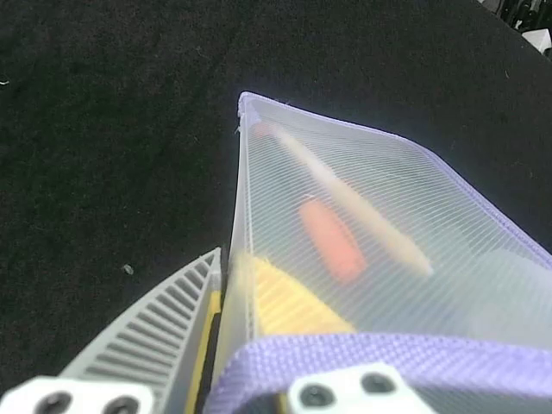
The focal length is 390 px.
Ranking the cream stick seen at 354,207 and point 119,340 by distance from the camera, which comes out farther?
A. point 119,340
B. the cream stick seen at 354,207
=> B
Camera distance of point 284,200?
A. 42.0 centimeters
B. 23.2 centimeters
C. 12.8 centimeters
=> B
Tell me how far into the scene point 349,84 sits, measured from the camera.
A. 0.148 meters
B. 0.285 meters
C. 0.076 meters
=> B
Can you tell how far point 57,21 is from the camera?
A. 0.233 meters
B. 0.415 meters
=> A
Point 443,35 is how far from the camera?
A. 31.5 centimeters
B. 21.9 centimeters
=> A
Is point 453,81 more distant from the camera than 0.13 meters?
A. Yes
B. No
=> A
